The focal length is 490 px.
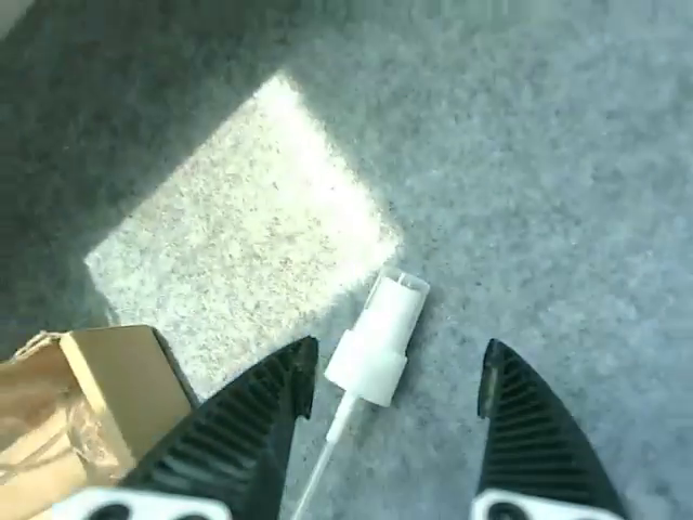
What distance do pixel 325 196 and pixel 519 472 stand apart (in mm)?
118

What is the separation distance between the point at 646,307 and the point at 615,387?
2.6 cm

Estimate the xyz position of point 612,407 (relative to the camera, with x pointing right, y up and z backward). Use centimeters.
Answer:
(7.8, -4.5, -15.0)

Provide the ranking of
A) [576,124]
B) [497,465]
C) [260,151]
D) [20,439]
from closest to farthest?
1. [497,465]
2. [576,124]
3. [260,151]
4. [20,439]

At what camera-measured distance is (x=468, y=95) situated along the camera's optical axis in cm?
16.6

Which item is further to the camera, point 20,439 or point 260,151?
point 20,439

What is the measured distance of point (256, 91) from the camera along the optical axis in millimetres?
186

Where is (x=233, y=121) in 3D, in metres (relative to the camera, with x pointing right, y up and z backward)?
(-0.048, 0.053, -0.188)

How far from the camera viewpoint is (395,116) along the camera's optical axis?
0.172 metres

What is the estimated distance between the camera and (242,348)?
18.4 centimetres

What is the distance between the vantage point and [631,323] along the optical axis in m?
0.150

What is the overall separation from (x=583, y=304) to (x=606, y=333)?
1.1cm

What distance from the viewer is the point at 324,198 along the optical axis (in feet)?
0.582

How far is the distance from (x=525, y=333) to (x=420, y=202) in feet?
0.182

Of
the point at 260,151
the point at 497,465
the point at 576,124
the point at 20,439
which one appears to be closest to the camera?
the point at 497,465

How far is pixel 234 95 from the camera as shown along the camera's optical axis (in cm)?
18.8

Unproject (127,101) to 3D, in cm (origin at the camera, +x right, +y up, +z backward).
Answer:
(-9.5, 6.5, -20.1)

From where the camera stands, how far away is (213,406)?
0.099 m

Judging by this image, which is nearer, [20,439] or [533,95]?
[533,95]

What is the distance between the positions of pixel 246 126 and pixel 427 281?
9.1 centimetres

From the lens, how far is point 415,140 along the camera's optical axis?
6.68 inches

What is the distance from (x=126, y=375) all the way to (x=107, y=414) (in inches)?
0.66
